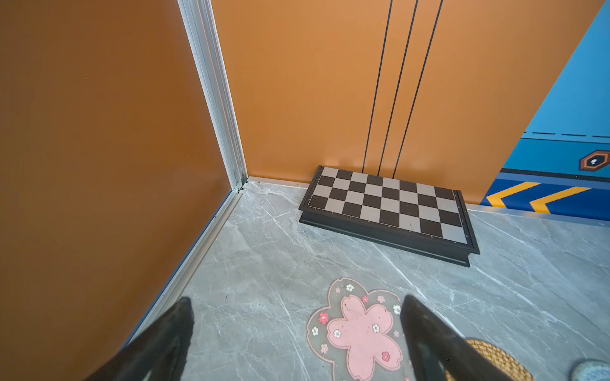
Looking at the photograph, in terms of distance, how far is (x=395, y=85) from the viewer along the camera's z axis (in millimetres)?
413

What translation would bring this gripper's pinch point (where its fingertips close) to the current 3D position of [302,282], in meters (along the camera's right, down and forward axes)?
(0.007, 0.102, 0.270)

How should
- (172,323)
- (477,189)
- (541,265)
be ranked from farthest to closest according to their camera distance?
(477,189), (541,265), (172,323)

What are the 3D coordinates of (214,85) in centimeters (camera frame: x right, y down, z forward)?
(-18.4, -20.8, 46.6)

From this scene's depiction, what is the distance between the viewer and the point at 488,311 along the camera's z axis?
1.045 feet

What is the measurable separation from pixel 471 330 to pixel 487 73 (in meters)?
0.387

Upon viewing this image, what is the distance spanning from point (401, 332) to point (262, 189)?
0.397m

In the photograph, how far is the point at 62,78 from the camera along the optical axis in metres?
0.238

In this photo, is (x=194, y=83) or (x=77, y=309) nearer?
(x=77, y=309)

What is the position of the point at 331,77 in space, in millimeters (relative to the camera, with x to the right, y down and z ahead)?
(66, -208, 431)

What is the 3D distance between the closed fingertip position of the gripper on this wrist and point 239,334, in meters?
0.278

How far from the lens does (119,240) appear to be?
0.323m

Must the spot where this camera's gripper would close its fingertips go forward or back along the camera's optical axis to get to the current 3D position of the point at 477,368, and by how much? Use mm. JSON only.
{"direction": "back", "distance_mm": 36}

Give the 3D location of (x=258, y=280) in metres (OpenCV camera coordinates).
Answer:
(-0.069, 0.152, 0.373)

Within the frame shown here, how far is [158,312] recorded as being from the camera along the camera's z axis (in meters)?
0.364

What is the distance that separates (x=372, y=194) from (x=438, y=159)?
167mm

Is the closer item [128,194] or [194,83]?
[128,194]

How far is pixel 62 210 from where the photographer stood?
0.828ft

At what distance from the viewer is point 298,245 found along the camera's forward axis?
42.3 centimetres

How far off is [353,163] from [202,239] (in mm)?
391

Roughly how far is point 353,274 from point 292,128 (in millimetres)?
331

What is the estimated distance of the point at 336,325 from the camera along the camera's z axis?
0.313m

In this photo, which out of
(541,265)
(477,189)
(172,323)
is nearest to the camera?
(172,323)

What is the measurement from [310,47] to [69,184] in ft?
1.368

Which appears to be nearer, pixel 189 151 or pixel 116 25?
pixel 116 25

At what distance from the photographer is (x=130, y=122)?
31.9 centimetres

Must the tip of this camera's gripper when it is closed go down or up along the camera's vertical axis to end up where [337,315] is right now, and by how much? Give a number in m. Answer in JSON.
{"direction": "down", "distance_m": 0.132}
